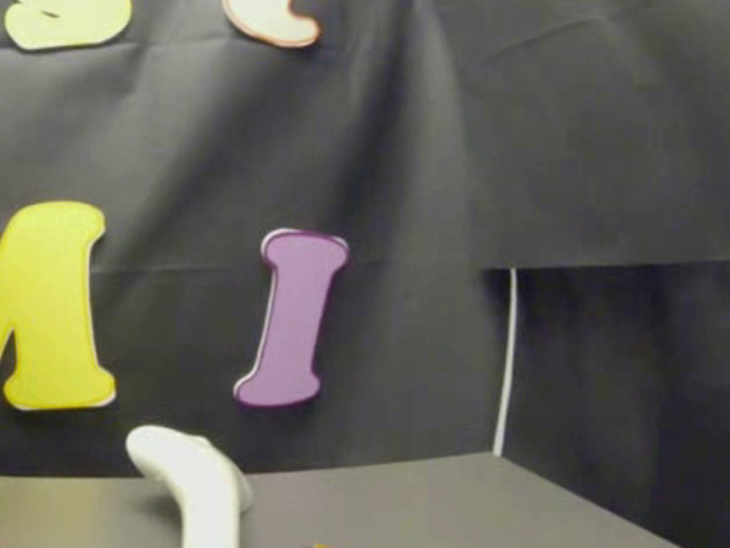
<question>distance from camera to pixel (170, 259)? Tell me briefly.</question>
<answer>About 758mm.</answer>
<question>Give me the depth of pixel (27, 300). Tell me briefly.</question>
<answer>I'd estimate 638mm.</answer>
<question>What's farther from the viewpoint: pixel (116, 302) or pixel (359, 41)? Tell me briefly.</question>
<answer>That would be pixel (359, 41).</answer>
